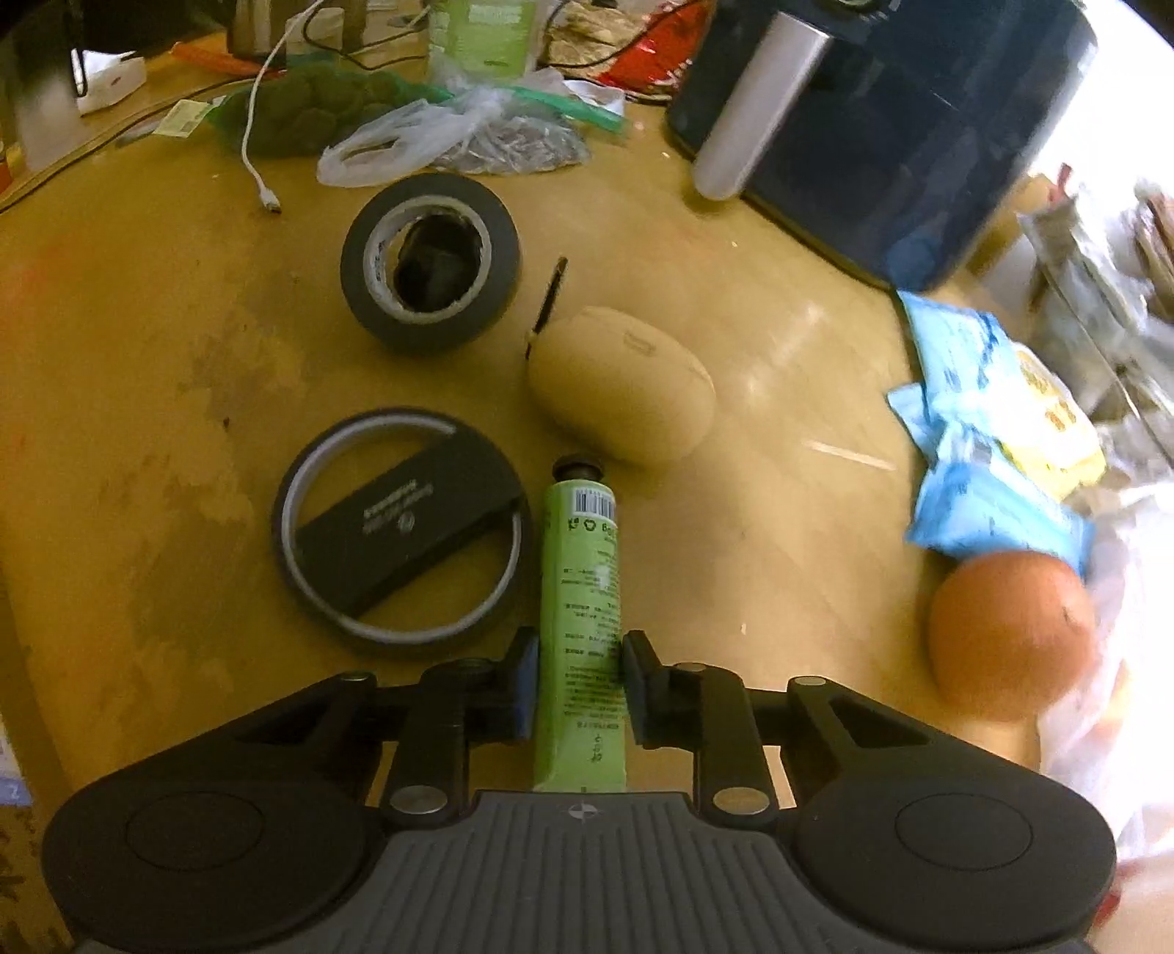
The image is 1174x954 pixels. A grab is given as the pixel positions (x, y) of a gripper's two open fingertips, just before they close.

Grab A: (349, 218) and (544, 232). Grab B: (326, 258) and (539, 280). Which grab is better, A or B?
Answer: B

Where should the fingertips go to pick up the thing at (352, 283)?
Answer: [[324, 265], [534, 270]]

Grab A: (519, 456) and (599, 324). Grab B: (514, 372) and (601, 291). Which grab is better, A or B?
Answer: A

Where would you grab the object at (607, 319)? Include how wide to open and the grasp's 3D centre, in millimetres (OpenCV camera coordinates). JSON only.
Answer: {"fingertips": [[513, 357], [709, 454]], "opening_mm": 84, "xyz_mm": [11, -41, 208]}

